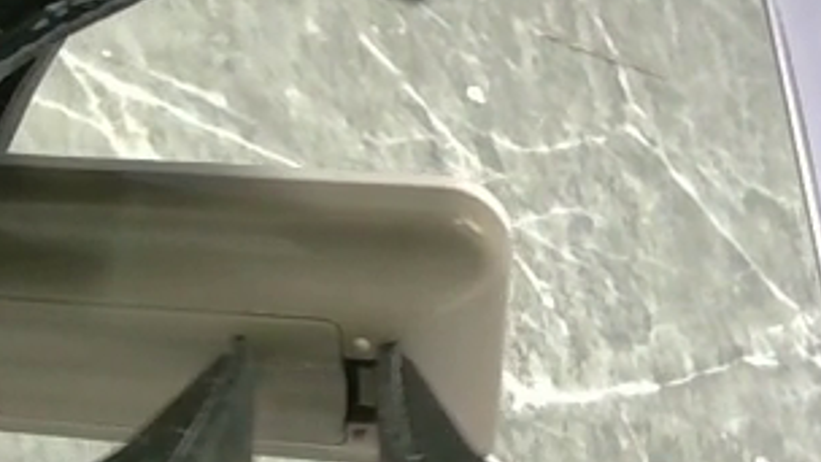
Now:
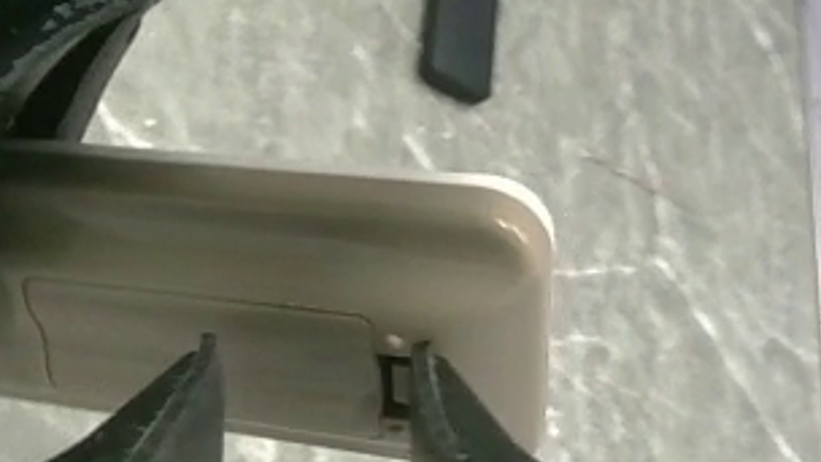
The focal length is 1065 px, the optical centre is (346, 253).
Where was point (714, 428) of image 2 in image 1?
[706, 281]
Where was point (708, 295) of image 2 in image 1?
[682, 156]
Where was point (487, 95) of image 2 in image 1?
out of view
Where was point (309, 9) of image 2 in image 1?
out of view
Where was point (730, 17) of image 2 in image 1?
out of view
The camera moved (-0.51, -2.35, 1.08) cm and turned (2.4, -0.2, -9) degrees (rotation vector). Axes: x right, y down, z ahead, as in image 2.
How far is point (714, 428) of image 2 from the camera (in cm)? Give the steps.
Same point in image 1: (706, 281)
Lens distortion: small
With the camera's turn undone = (706, 281) rotated by (-2.4, 0.2, 9) degrees = (699, 382)
Shift in y = 382 - 428 = -46 px
Pixels from centre = 382 - 253 = 129 px
Depth = (focal length · move down - pixels from centre · move ahead) / shift = (1065 · (-2.35) - 129 · 1.08) / (-46) = (-2502.75 - 139.32) / (-46) = -2642.07 / (-46) = 57.4 cm
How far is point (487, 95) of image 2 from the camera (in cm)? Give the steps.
Same point in image 1: out of view, so can't triangulate
Depth ≈ 49.1 cm
